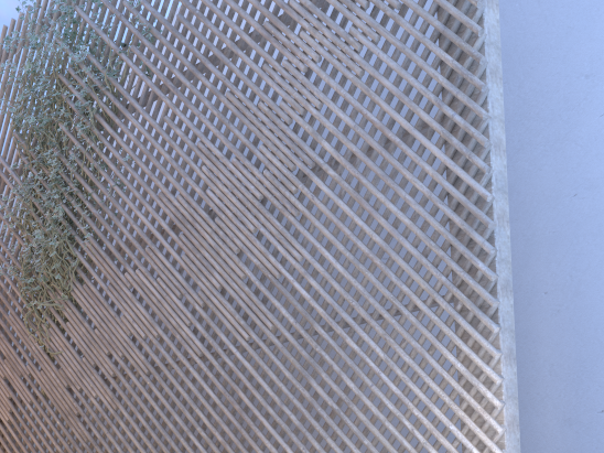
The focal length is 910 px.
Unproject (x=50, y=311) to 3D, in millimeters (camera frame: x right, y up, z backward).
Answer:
(-1770, -578, -6820)

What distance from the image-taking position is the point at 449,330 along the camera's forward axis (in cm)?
436

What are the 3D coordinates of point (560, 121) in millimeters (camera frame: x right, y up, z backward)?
(1365, 513, -5356)

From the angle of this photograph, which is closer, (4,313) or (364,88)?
(364,88)

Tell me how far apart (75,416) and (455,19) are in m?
3.54

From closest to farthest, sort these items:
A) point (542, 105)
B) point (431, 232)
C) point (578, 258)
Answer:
point (578, 258) < point (542, 105) < point (431, 232)

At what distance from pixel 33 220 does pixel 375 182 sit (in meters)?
2.93

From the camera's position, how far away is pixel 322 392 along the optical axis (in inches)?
191

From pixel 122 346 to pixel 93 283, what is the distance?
521 millimetres

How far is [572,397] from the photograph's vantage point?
496 cm

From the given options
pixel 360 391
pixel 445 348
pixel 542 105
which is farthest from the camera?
pixel 542 105

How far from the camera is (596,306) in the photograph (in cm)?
496

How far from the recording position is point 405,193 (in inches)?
184

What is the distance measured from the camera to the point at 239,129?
5.65 m

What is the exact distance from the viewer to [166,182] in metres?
6.05

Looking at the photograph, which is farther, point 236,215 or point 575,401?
point 236,215

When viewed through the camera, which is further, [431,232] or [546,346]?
[431,232]

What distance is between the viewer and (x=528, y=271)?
535 centimetres

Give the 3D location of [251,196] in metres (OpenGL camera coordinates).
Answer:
(-0.27, 0.14, -5.42)

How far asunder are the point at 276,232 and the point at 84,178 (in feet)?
6.28

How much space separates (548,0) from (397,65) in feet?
3.91

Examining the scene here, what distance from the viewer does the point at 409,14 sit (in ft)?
20.9

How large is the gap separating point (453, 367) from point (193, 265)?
1.93 m
